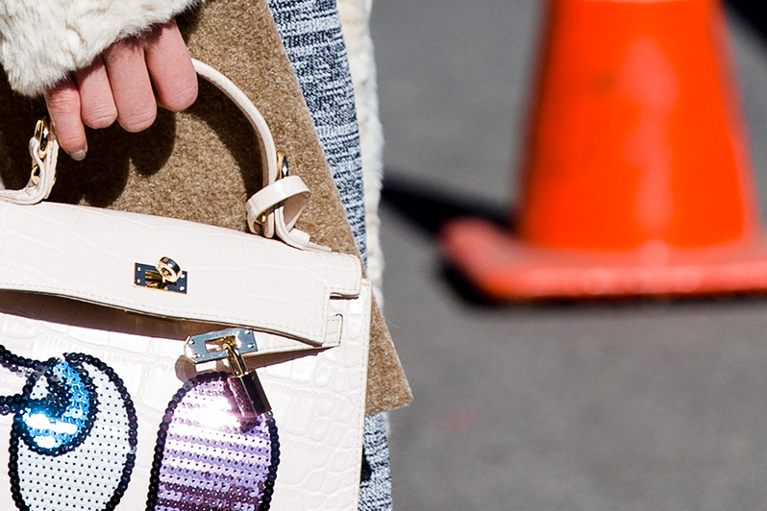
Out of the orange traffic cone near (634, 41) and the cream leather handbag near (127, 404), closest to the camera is the cream leather handbag.
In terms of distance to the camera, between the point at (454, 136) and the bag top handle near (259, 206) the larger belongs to the point at (454, 136).
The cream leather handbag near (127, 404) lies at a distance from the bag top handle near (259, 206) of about 0.4 feet.
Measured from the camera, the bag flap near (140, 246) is 4.0 feet away.
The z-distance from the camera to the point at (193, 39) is 4.2 feet.
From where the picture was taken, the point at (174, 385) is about 4.0 feet away.
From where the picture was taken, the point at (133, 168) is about 4.3 feet away.
